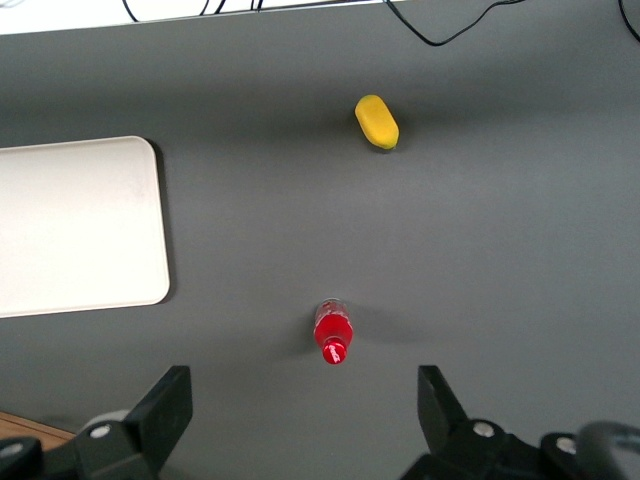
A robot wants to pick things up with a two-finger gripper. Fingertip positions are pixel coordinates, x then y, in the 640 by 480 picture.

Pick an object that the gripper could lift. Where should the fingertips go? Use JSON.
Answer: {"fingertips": [[347, 125], [404, 126]]}

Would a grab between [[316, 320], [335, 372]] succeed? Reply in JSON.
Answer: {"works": true}

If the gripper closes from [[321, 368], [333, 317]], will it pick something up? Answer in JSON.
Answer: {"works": true}

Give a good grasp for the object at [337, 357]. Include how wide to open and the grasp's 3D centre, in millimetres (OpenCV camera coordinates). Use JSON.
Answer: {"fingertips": [[315, 324], [343, 368]], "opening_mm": 64, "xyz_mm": [6, 128, 463]}

